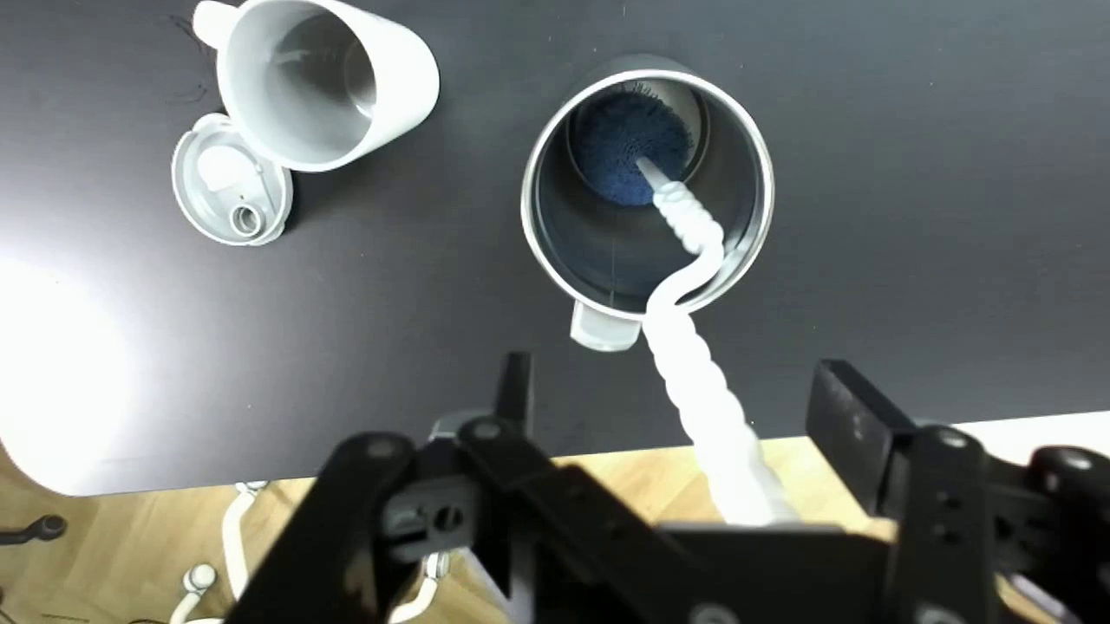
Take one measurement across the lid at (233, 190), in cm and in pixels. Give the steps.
Physical span ≈ 9.2 cm
Edges: (178, 143), (281, 232)
Apparent span = √((281 - 178)² + (232 - 143)²) = 136 px
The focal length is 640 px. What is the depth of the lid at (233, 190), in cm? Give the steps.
Distance = focal length × physical span / apparent span = 640 × 9.2 / 136 = 43.3 cm
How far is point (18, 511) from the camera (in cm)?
166.7
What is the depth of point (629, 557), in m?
0.080
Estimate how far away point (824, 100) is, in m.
0.409
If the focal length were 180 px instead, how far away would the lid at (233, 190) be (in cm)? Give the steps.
Distance = focal length × physical span / apparent span = 180 × 9.2 / 136 = 12.2 cm
